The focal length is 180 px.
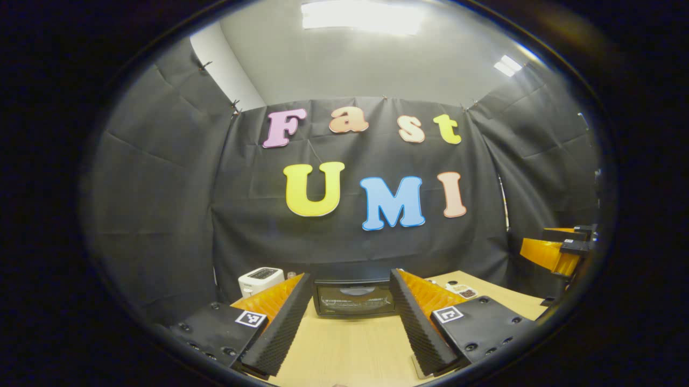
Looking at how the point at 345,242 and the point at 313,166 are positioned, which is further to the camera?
the point at 313,166

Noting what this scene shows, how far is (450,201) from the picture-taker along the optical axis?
983mm

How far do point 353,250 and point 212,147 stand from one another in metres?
1.237

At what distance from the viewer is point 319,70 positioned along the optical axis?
1.704 meters

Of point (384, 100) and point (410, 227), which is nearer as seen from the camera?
point (410, 227)

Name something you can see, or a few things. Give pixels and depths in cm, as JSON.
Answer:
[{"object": "electric oven", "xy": [353, 298], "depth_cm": 48.1}]

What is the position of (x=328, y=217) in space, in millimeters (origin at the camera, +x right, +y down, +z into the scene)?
(-91, 129, 951)

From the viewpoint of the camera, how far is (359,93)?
2043 mm

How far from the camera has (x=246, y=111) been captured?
1239 millimetres

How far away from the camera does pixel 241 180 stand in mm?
986

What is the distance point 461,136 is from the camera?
1.137 metres

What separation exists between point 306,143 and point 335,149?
0.705ft

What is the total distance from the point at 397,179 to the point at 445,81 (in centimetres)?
202.6

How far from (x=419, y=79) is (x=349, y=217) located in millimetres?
2236

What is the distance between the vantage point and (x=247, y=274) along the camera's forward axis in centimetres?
56.2

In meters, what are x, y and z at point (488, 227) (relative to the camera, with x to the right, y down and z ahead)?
(0.974, 0.235, 0.846)

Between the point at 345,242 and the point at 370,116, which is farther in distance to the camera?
the point at 370,116

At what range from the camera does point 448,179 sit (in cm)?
102.4
